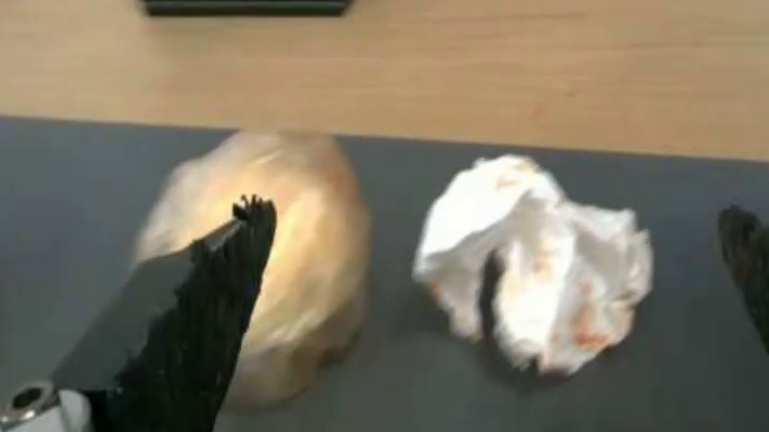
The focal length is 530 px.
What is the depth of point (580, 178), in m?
0.29
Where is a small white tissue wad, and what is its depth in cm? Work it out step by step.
Location: (577, 265)
Edge pixels: (428, 214), (632, 316)
Apparent size = sqrt((632 - 428)**2 + (316 - 214)**2) = 228 px
Real size ~ 9.0 cm
Distance = focal length * real size / apparent size = 530 * 9.0 / 228 = 20.9 cm
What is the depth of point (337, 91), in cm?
36.7
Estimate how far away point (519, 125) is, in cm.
32.6
